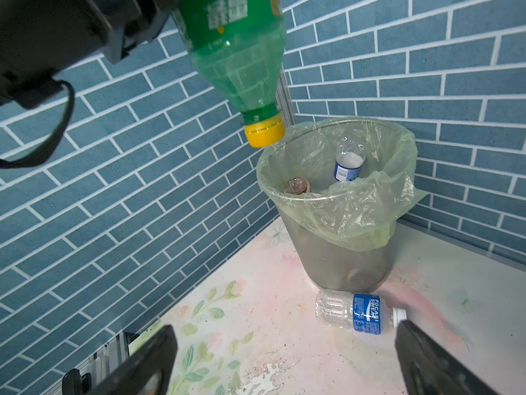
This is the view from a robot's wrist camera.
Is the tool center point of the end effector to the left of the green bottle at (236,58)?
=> no
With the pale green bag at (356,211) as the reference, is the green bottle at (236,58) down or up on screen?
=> up
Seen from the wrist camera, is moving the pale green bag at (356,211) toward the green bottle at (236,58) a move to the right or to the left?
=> left
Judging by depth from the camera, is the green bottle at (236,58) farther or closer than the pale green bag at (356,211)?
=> closer
